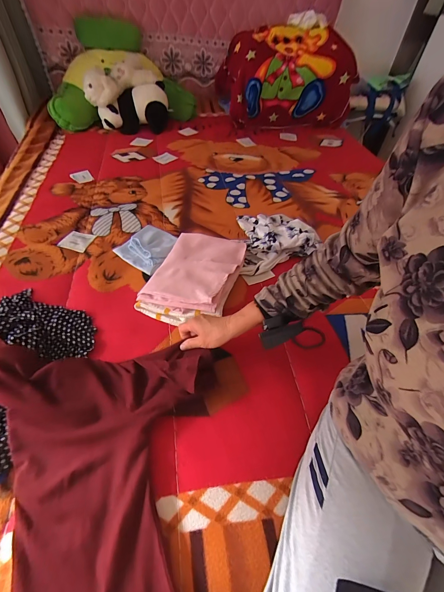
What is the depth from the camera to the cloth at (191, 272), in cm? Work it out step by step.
Edges: (136, 299), (245, 243)
Actual size across the line of sight ≈ 29.0 cm
Apparent size = √((245 - 136)² + (299 - 243)²) = 123 px
Focal length ≈ 270 px
Distance from the camera = focal length · actual size / apparent size = 270 · 29.0 / 123 = 63.7 cm
